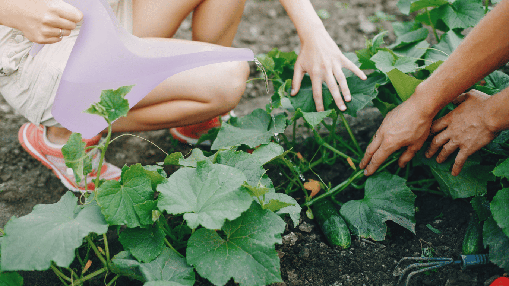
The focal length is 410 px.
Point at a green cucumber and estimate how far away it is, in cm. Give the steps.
Location: (332, 223)
Opposite edges: (318, 201), (346, 247)
Span in the image = √((346 − 318)² + (247 − 201)²) = 54 px
Actual span ≈ 10.4 cm
Depth = focal length × actual span ÷ span in the image = 410 × 10.4 ÷ 54 = 79.0 cm
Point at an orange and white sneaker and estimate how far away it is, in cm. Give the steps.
Location: (57, 161)
Opposite edges: (18, 134), (117, 180)
Span in the image = √((117 − 18)² + (180 − 134)²) = 109 px
Actual span ≈ 24.7 cm
Depth = focal length × actual span ÷ span in the image = 410 × 24.7 ÷ 109 = 92.9 cm
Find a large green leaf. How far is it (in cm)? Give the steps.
Location: (205, 195)
Opposite edges: (159, 195), (249, 195)
Span in the image = 249 − 159 = 90 px
Actual span ≈ 14.0 cm
Depth = focal length × actual span ÷ span in the image = 410 × 14.0 ÷ 90 = 63.8 cm
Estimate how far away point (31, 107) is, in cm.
82.5
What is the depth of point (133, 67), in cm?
71.3
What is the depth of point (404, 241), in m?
0.78
